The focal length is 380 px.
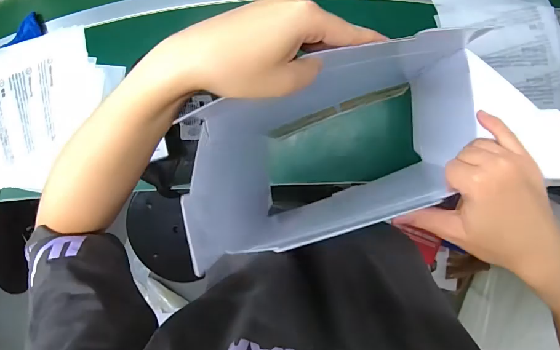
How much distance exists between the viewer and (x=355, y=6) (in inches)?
24.81

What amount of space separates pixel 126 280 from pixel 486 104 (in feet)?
1.157

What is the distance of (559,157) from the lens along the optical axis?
0.818 feet

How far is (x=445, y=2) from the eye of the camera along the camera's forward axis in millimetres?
623

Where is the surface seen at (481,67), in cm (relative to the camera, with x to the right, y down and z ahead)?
(17.2, -9.9, 28.8)

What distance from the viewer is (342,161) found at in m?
0.650

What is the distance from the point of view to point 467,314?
1.419m

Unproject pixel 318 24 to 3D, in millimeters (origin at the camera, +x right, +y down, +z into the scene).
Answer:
(22, -97, 228)

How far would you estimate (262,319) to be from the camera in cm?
27.7

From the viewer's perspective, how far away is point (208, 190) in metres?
0.323

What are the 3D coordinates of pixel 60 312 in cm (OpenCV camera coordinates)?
(-16.3, 9.3, 22.7)

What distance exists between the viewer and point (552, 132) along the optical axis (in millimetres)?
251

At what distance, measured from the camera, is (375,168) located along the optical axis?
60.9 centimetres
